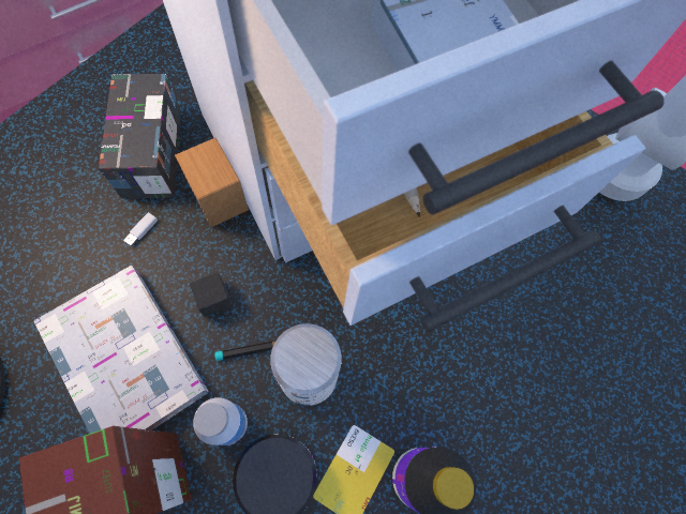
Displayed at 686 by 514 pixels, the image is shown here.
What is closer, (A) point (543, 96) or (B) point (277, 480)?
(A) point (543, 96)

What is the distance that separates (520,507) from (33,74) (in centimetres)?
135.1

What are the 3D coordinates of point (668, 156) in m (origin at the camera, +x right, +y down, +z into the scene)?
(0.379, -0.117, 0.584)

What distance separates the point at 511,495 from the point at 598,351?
200 mm

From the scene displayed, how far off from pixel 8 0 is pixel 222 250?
0.839 meters

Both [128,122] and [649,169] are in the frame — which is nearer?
[128,122]

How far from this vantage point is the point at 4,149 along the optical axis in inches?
26.22

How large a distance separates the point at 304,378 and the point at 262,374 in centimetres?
13.5

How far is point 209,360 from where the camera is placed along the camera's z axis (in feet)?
1.899

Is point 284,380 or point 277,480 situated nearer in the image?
point 284,380

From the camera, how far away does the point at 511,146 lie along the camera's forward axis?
43.7cm

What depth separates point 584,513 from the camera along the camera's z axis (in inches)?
21.19

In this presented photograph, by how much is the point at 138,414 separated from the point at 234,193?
266 millimetres

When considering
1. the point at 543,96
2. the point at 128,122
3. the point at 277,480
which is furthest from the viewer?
the point at 128,122

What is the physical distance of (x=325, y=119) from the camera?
0.208 metres

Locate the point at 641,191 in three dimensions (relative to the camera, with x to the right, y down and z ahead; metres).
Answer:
(0.388, -0.086, 0.651)

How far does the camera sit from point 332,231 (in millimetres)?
316

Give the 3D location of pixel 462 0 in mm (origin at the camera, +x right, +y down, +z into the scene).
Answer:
(75, -160, 313)

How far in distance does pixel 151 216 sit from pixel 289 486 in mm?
361

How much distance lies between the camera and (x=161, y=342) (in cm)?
55.9

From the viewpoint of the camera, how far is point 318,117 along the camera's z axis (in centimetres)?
22.3

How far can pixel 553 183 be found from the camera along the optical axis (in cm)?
31.4

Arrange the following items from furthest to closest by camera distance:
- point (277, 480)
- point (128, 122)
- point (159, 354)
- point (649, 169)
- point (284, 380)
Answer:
point (649, 169) → point (128, 122) → point (159, 354) → point (277, 480) → point (284, 380)
